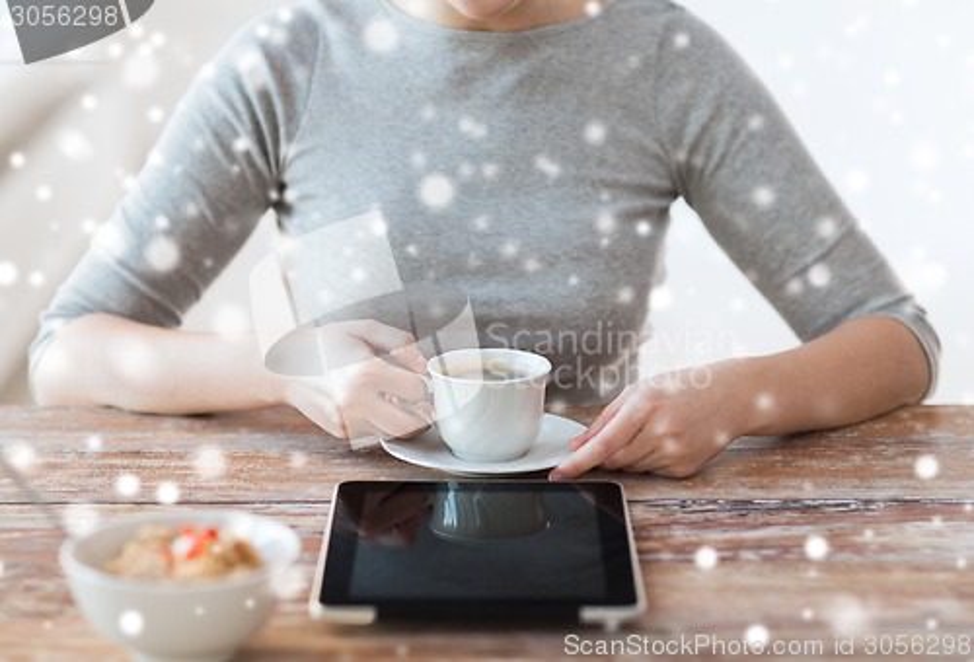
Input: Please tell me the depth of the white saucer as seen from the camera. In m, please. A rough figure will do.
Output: 1.2 m.
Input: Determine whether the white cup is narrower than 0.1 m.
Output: yep
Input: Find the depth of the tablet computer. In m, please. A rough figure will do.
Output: Around 1.1 m.
